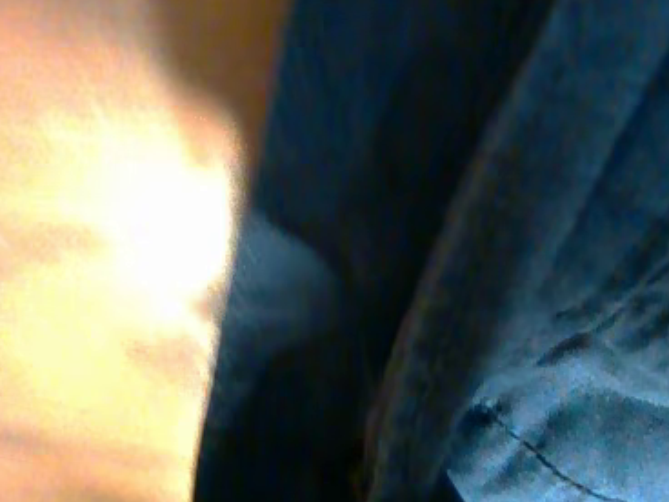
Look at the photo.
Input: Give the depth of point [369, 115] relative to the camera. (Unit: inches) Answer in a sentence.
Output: Point [369, 115] sits 4.7 in from the camera.
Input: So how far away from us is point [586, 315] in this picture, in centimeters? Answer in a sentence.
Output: The distance from the camera to point [586, 315] is 14.6 cm.
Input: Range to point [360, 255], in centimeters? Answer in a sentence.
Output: Point [360, 255] sits 13.4 cm from the camera.
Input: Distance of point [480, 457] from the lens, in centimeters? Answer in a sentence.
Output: The camera sees point [480, 457] at a depth of 16.1 cm.
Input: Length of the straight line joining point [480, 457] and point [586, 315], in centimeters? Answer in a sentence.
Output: Point [586, 315] lies at a distance from point [480, 457] of about 5.0 cm.
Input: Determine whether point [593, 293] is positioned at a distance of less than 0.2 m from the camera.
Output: Yes
